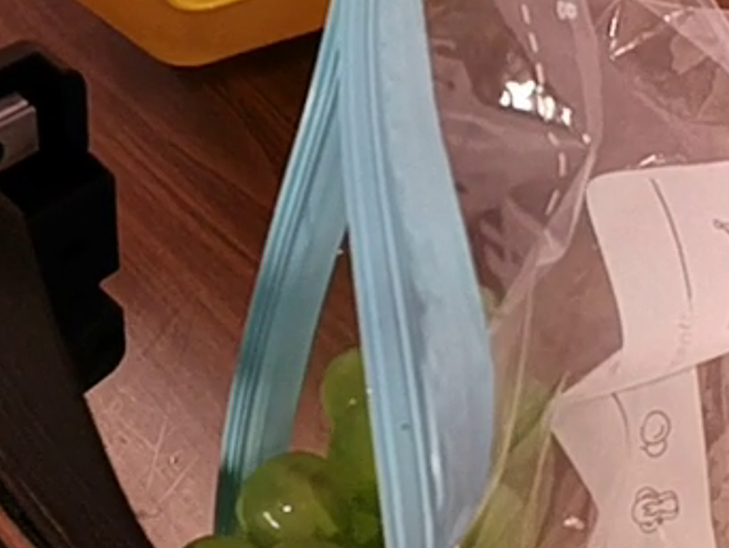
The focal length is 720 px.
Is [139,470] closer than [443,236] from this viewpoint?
No

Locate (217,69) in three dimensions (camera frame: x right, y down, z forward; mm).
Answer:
(-75, -103, 352)

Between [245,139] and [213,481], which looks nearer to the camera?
[213,481]

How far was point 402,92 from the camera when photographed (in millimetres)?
83

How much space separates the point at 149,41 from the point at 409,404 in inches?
11.13

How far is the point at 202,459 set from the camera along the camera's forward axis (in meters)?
0.303

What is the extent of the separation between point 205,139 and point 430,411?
29.0cm

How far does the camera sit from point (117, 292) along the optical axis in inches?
13.17

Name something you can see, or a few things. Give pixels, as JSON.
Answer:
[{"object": "zip-top bag", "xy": [715, 139]}]

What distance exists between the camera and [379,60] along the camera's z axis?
84 millimetres

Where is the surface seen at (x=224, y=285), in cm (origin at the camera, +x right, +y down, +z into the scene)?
(-6.3, 0.6, 32.1)

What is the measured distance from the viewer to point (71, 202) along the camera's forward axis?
116mm

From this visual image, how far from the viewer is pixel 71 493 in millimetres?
73

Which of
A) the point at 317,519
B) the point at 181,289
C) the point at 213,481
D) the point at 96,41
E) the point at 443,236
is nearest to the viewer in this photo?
the point at 443,236

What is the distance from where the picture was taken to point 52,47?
0.388m

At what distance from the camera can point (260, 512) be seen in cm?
10.6

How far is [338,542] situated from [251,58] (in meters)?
0.291

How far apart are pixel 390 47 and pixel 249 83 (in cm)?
27.4
